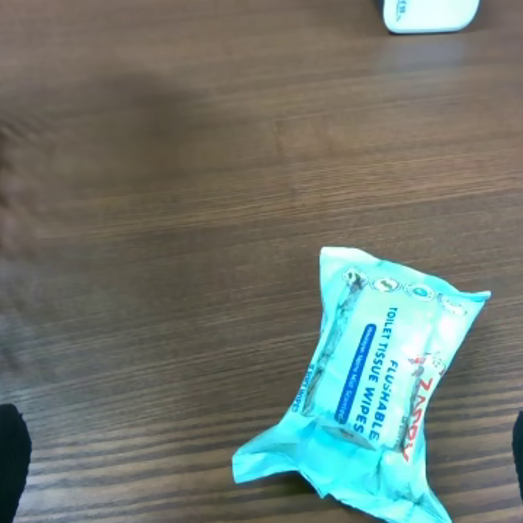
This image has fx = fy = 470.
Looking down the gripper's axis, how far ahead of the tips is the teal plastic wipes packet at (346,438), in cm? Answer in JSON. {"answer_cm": 5.5}
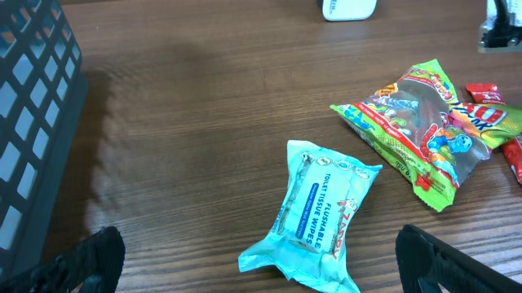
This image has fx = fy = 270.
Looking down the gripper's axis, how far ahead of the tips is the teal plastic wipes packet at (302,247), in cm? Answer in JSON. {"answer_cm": 5.5}
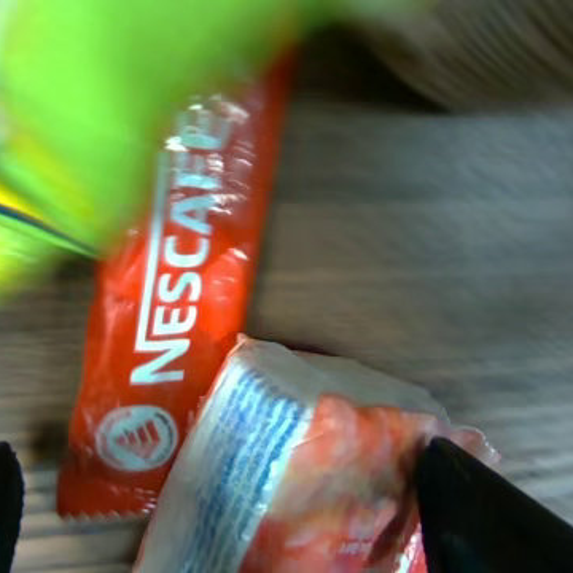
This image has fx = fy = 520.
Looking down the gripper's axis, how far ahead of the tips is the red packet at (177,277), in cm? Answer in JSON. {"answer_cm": 1.3}
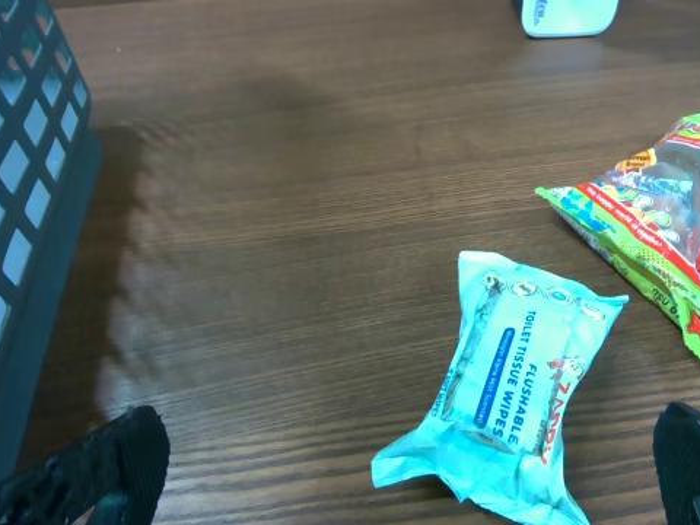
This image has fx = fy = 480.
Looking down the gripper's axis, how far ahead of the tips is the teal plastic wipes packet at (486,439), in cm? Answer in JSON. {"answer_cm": 5.5}
